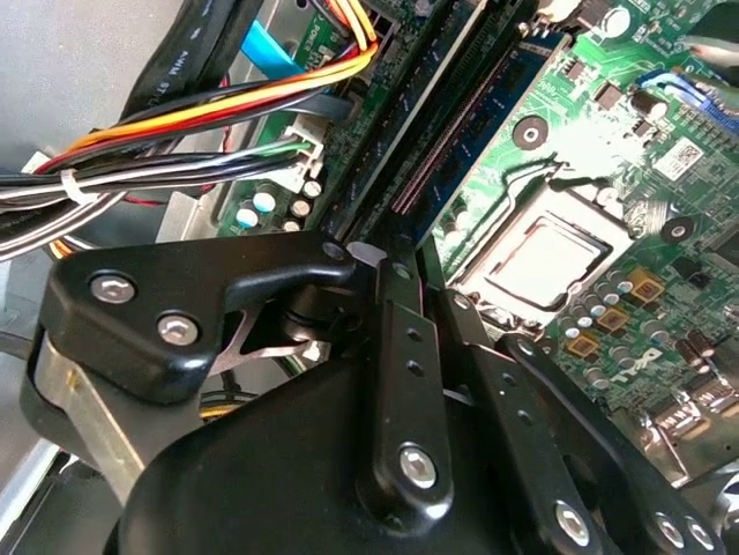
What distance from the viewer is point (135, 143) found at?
0.351ft

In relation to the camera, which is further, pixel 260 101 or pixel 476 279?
pixel 476 279

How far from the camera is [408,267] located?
130mm

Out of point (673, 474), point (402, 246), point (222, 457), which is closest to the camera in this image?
point (222, 457)

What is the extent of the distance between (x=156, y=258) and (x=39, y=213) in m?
0.056

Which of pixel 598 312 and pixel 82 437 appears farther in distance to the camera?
pixel 598 312

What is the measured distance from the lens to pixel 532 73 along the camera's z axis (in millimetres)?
122

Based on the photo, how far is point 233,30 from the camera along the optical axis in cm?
9.7

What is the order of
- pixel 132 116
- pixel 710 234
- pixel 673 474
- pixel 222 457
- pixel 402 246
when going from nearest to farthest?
pixel 222 457
pixel 132 116
pixel 402 246
pixel 710 234
pixel 673 474

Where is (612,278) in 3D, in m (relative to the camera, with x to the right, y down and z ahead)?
(0.100, 0.002, 0.185)

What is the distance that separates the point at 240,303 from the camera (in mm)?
93

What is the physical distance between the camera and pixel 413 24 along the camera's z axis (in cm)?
13.2

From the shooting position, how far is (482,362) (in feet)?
0.322

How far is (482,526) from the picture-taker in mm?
68

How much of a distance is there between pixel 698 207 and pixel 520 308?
7.5cm

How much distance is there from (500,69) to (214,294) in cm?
10.5

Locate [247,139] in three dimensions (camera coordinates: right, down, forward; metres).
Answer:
(-0.044, -0.049, 0.166)

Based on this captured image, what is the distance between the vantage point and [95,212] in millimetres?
121

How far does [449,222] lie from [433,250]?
2.6 cm

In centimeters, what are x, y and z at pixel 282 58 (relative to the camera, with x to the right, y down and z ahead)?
(-2.0, -5.1, 10.8)

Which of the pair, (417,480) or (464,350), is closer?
(417,480)

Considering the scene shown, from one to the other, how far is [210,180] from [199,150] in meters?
0.064

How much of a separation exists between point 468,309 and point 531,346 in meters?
0.020
